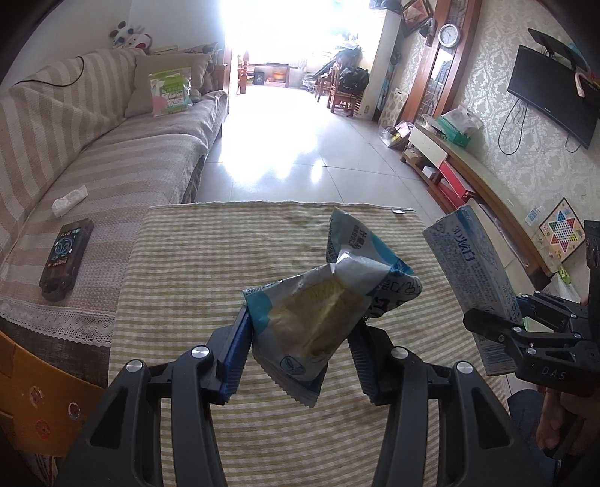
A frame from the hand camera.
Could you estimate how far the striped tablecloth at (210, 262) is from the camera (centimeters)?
29.1
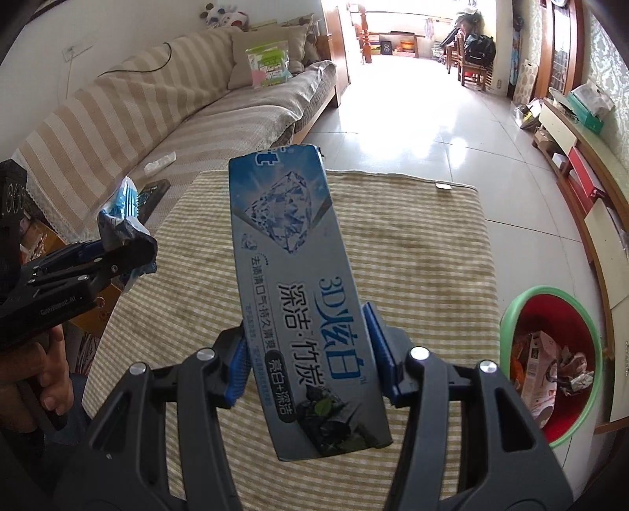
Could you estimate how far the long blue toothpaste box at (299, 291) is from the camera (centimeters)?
9.1
